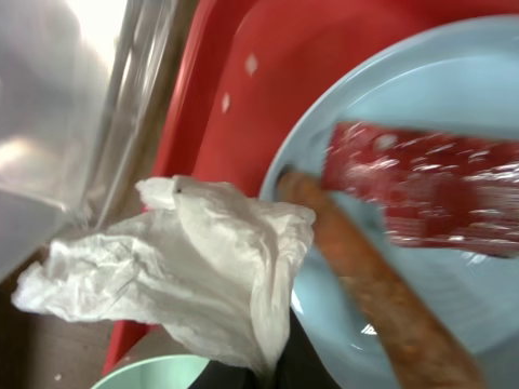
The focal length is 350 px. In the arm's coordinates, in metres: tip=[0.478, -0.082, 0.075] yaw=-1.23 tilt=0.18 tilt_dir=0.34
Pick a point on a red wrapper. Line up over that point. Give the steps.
Red wrapper: at (487, 196)
Spot straight below the gripper: (267, 232)
Gap right in the image ≈ 0.091 m
Gap up in the image ≈ 0.020 m
Image right, in the arm's axes = (cos(yaw), sin(yaw)) = (cos(-1.23), sin(-1.23)) = (0.334, -0.942)
Image up, in the arm's axes = (-sin(yaw), cos(yaw)) = (0.942, 0.334)
Move = gap right · image right + gap up · image up = 0.091 · (0.334, -0.942) + 0.020 · (0.942, 0.334) = (0.049, -0.079) m
New position = tip + move = (0.478, -0.082) + (0.049, -0.079) = (0.527, -0.161) m
Length of the move = √(0.049² + (-0.079)²) = 0.093 m
Lined up already (within 0.02 m)? 0.093 ≥ 0.02, so no
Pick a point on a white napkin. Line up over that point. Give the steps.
White napkin: at (188, 269)
Spot straight below the gripper: (267, 232)
Gap right in the image ≈ -0.019 m
Gap up in the image ≈ 0.018 m (measured in the arm's xy plane; from this camera angle, the point appears below the landing spot)
Image right, in the arm's axes = (cos(yaw), sin(yaw)) = (cos(-1.23), sin(-1.23)) = (0.334, -0.942)
Image up, in the arm's axes = (-sin(yaw), cos(yaw)) = (0.942, 0.334)
Move = gap right · image right + gap up · image up = -0.019 · (0.334, -0.942) + 0.018 · (0.942, 0.334) = (0.011, 0.024) m
New position = tip + move = (0.478, -0.082) + (0.011, 0.024) = (0.489, -0.058) m
Length of the move = √(0.011² + 0.024²) = 0.026 m
Lined up already (within 0.02 m)? 0.026 ≥ 0.02, so no
